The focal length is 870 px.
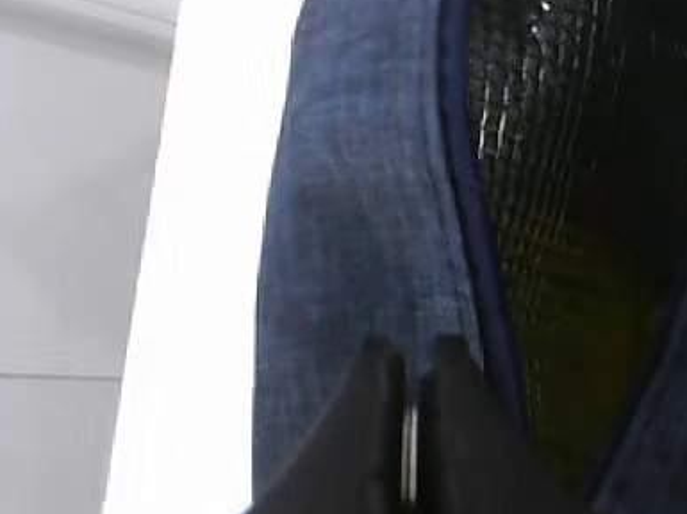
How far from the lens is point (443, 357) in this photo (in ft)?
0.356

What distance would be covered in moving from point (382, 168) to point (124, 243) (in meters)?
0.795

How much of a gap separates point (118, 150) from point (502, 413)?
2.791ft

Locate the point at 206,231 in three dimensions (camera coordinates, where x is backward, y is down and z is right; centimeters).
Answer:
(-69.3, -2.1, -10.6)

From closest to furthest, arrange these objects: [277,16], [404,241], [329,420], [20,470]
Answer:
[329,420], [404,241], [277,16], [20,470]

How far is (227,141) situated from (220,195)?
41 millimetres

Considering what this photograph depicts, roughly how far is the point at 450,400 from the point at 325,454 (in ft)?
0.054

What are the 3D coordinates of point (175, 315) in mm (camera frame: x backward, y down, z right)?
(-732, 47, -136)

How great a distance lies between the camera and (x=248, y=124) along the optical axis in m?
0.643

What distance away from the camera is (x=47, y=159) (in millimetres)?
866

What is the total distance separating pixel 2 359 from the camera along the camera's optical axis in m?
0.854

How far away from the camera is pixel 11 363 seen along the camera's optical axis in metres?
0.858

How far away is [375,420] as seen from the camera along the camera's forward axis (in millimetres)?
94

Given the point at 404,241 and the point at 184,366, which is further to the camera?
the point at 184,366

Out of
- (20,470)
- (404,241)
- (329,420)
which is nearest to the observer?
(329,420)

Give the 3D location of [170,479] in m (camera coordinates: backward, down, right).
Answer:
(-0.717, 0.174, -0.135)

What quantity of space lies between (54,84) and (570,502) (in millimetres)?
866

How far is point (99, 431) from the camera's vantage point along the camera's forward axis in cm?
90.2

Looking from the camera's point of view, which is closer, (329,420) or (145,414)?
(329,420)

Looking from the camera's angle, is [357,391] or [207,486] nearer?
[357,391]

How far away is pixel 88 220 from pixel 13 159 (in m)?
0.088

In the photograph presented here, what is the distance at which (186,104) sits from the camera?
747mm

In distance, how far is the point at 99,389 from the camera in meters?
0.899
